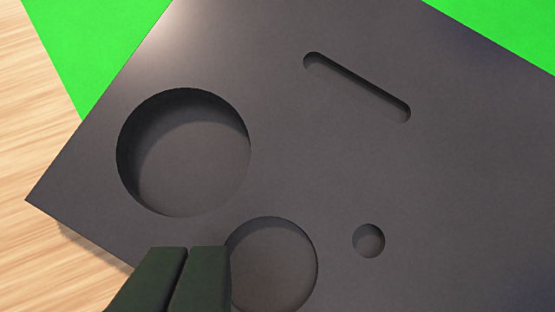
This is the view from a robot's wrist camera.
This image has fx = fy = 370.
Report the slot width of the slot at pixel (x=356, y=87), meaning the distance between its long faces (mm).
10 millimetres
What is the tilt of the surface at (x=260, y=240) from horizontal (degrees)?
0 deg
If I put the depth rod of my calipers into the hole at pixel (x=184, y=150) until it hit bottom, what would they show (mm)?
14 millimetres
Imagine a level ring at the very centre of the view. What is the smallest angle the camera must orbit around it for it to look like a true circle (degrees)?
11 deg
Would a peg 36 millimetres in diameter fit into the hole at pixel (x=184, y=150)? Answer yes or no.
yes
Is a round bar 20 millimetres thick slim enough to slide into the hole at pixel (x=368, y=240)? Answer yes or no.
no
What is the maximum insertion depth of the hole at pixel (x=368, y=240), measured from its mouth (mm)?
6 millimetres
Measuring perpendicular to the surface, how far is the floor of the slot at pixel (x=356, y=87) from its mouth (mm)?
4 millimetres
